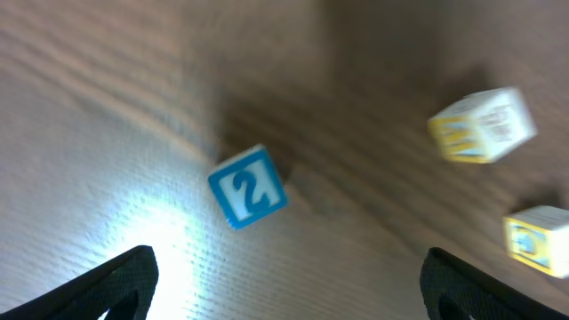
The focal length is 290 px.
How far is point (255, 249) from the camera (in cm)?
17.0
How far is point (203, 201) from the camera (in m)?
0.16
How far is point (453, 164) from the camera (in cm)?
18.3
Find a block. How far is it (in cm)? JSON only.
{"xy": [245, 185], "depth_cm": 13.5}
